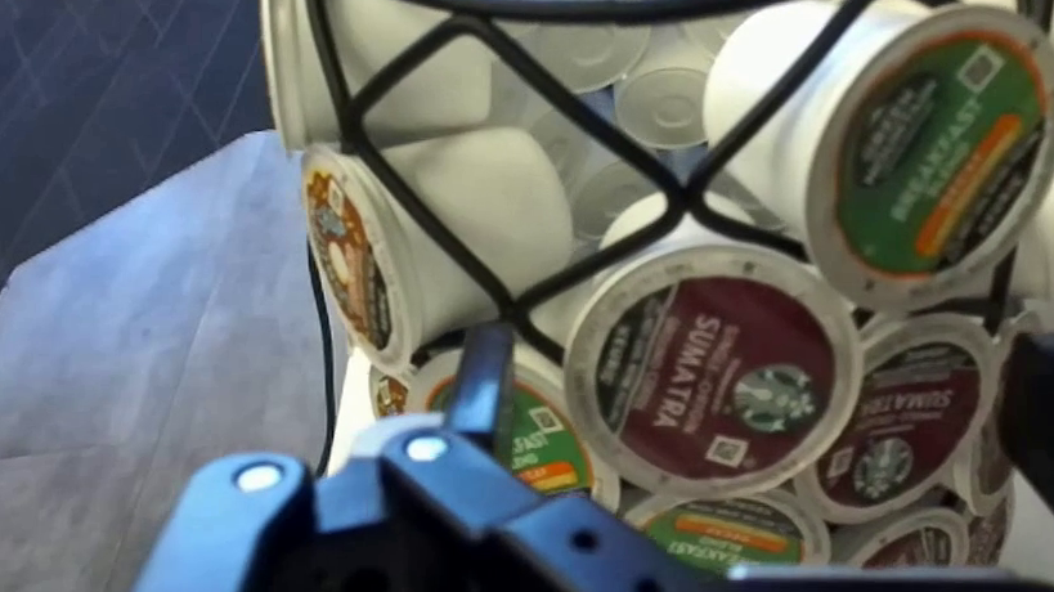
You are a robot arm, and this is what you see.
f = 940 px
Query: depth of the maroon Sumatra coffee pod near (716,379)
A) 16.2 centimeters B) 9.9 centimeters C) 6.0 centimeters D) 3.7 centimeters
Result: A
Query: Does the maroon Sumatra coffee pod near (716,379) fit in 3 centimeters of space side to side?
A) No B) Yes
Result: A
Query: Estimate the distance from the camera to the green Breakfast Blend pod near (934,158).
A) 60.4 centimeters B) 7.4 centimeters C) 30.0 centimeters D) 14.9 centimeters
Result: D
